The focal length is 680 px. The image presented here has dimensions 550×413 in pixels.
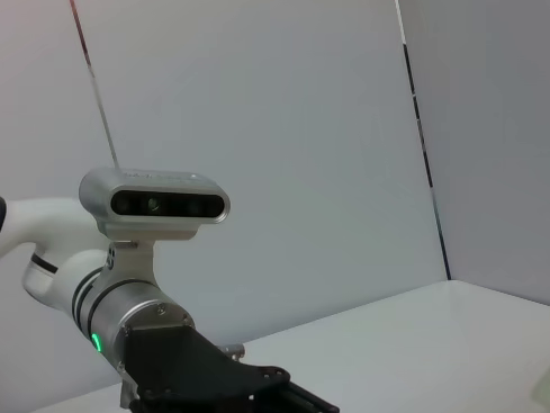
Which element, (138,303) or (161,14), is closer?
(138,303)

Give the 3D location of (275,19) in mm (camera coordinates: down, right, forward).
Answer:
(-232, 0, 861)

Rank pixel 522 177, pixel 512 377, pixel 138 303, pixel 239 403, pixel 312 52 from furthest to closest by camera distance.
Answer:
pixel 312 52 > pixel 522 177 > pixel 512 377 > pixel 138 303 > pixel 239 403

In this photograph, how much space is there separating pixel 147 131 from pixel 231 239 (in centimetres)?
16.9

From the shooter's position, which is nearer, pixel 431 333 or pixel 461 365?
pixel 461 365

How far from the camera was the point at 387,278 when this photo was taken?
0.93 m

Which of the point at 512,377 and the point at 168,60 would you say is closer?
the point at 512,377

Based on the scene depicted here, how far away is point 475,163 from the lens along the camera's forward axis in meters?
0.84

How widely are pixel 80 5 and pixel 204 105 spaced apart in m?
0.18

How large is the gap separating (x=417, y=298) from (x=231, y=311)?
247 mm

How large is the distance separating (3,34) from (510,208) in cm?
60.6

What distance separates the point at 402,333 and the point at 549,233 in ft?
0.64

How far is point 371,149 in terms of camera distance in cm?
91.1

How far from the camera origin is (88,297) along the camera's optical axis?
0.48 metres

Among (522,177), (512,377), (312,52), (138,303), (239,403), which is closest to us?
(239,403)

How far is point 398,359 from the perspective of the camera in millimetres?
707

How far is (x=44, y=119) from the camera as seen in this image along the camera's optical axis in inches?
31.29

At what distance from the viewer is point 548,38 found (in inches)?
26.39

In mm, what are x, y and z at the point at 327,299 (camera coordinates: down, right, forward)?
(126, 71, 913)

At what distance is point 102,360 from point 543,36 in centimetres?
61.0

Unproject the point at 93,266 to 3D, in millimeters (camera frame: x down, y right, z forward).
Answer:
(45, -136, 511)

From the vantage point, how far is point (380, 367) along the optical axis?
2.276 feet

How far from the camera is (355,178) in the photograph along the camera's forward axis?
90.9 centimetres
